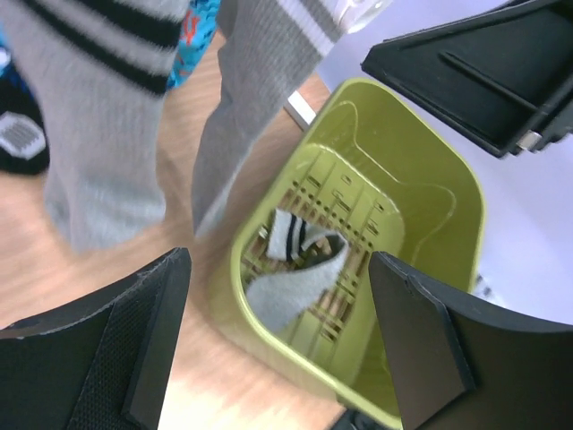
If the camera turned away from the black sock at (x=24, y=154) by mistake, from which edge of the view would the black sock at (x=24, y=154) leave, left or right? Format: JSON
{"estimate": "left"}
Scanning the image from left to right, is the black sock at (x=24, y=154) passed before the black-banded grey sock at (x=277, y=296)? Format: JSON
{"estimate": "yes"}
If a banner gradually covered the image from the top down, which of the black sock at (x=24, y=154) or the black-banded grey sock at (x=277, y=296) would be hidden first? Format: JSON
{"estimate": "the black sock"}
